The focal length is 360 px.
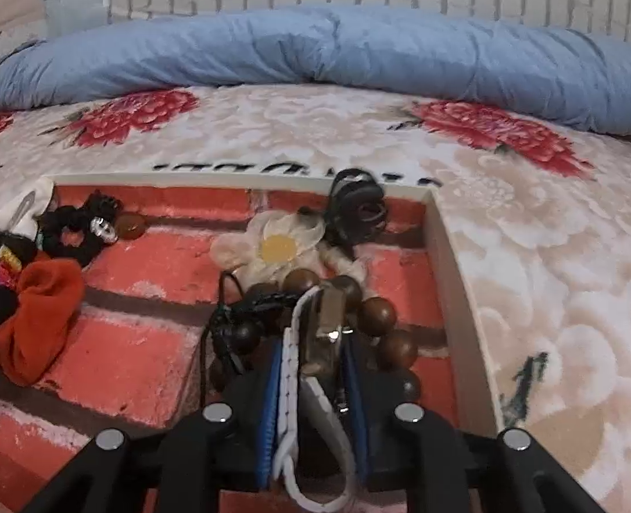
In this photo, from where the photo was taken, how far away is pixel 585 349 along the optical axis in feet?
0.53

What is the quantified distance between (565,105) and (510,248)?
475mm

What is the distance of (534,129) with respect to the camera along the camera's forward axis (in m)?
0.47

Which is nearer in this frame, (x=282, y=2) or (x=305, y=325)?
(x=305, y=325)

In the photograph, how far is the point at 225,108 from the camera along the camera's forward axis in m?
0.48

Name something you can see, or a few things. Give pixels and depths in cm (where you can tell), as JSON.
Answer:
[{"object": "white bracelet", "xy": [313, 394]}, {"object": "orange scrunchie", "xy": [40, 321], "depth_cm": 13.7}, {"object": "tray", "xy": [455, 300], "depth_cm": 17.0}]

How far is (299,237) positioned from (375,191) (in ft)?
0.17

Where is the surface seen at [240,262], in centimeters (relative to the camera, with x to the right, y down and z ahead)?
(-4.1, 0.3, 19.1)

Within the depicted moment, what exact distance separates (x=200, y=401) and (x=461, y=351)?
121 mm

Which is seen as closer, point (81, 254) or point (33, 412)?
point (33, 412)

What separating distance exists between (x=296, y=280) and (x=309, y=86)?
1.639ft

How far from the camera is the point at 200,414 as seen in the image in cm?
7.7

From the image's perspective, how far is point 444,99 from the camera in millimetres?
549

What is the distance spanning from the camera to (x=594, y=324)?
0.17 metres

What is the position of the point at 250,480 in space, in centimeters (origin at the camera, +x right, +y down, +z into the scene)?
(-1.4, 4.8, 6.5)

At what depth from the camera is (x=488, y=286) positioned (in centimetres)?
20.9

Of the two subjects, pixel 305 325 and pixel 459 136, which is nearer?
pixel 305 325

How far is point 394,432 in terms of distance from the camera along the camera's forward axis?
75 mm
